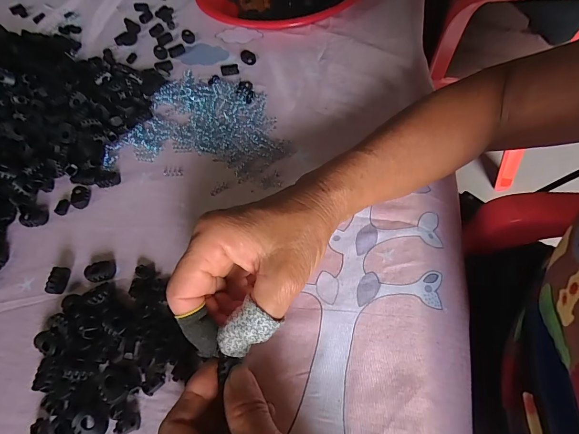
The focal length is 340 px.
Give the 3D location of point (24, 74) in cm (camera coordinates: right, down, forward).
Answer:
(-28.3, -15.2, 36.3)

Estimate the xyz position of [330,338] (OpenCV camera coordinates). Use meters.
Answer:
(0.029, 0.087, 0.243)

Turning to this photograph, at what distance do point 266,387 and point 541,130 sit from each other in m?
0.304

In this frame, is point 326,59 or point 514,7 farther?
point 514,7

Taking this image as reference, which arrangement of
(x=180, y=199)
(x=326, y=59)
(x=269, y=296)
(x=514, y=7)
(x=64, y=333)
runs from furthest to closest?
1. (x=514, y=7)
2. (x=326, y=59)
3. (x=180, y=199)
4. (x=64, y=333)
5. (x=269, y=296)

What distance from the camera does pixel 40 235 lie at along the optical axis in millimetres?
315

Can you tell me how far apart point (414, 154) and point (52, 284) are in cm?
30.6

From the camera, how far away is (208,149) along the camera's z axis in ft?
1.166

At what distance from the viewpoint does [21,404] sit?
0.782 feet

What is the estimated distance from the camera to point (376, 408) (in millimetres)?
218

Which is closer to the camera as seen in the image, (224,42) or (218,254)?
(218,254)

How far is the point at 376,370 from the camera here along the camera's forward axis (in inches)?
9.05

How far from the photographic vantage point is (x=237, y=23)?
45.7 centimetres

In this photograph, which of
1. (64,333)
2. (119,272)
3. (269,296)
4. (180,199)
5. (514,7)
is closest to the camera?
(269,296)

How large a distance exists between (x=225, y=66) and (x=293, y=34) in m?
0.109

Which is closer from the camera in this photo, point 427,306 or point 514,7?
point 427,306

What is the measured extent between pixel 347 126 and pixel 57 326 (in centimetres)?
31.4

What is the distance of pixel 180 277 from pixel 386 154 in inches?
6.67

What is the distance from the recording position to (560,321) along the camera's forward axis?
20.9 cm

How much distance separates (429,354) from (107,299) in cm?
24.4

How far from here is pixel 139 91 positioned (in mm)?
409

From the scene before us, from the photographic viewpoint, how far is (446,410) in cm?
22.2

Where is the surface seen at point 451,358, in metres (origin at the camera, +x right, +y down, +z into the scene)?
(0.116, 0.102, 0.244)
